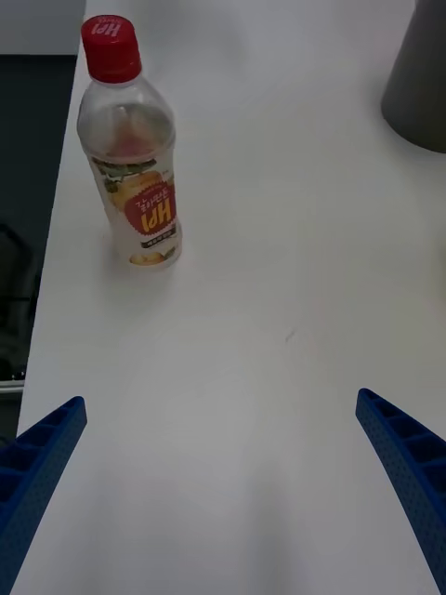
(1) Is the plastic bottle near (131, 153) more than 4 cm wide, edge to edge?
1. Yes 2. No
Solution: 1
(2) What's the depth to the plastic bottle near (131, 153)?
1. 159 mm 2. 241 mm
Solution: 2
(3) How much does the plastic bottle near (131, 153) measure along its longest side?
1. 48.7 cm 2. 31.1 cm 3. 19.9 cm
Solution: 3
